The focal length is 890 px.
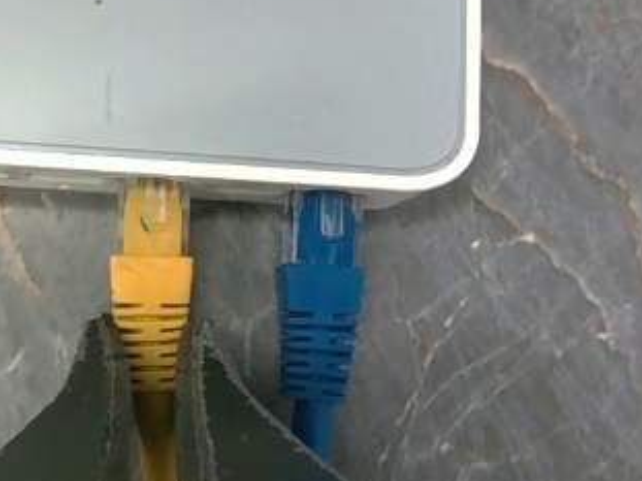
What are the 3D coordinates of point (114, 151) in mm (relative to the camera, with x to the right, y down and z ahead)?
(-32, -14, 134)

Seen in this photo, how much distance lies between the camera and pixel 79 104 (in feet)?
0.438

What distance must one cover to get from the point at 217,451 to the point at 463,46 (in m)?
0.086

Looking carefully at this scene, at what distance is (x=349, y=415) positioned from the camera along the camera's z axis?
6.31 inches

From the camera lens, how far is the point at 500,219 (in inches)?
6.73

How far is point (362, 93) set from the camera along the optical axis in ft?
0.472

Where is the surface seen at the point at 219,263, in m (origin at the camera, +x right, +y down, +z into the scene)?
(-0.018, 0.004, 0.158)

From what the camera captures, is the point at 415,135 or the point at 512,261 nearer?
the point at 415,135

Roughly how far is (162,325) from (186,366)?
0.019 meters

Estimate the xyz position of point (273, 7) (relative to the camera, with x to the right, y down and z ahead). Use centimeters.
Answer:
(-0.8, -3.7, 14.2)

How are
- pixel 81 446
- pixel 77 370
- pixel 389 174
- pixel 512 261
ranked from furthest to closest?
pixel 512 261 > pixel 389 174 > pixel 77 370 > pixel 81 446

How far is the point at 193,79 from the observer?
13.8 cm

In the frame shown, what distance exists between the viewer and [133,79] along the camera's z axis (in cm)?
13.6

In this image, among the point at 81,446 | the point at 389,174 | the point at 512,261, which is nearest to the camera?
the point at 81,446

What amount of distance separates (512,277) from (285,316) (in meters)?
0.046

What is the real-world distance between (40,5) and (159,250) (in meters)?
0.043

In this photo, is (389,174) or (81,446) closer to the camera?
(81,446)

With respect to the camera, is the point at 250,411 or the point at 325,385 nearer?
the point at 250,411

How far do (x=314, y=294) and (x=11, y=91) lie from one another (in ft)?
0.190

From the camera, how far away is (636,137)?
18.0 centimetres

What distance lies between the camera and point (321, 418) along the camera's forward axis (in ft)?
0.494

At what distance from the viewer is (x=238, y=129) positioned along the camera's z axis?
0.139 metres
